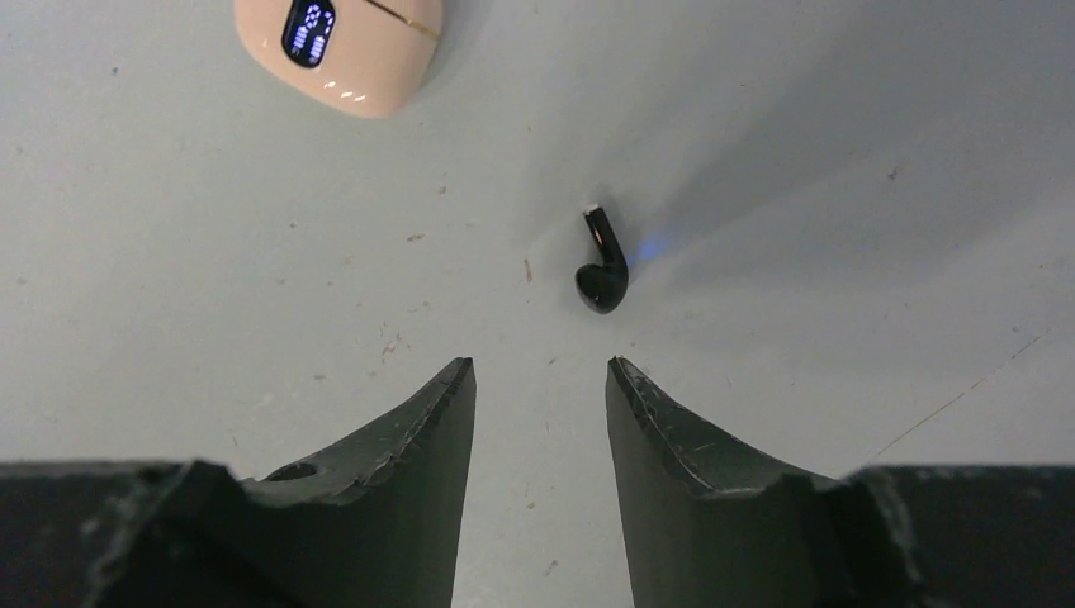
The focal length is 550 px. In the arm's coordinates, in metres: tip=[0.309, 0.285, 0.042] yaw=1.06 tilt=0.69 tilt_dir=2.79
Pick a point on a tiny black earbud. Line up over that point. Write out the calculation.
Tiny black earbud: pixel (602, 279)
Spot straight below the gripper: (551, 341)
Offset right in the image ≈ 0.016 m
Offset up in the image ≈ 0.022 m
Image right, in the arm's axes = (cos(yaw), sin(yaw)) = (cos(1.06), sin(1.06)) = (0.489, 0.872)
Image up, in the arm's axes = (-sin(yaw), cos(yaw)) = (-0.872, 0.489)
Move = offset right * image right + offset up * image up = 0.016 * (0.489, 0.872) + 0.022 * (-0.872, 0.489) = (-0.011, 0.025) m
Goal = tip + move = (0.309, 0.285) + (-0.011, 0.025) = (0.298, 0.310) m
Distance to move = sqrt((-0.011)^2 + 0.025^2) = 0.027 m
Already lined up (within 0.02 m)? 0.027 >= 0.02, so no
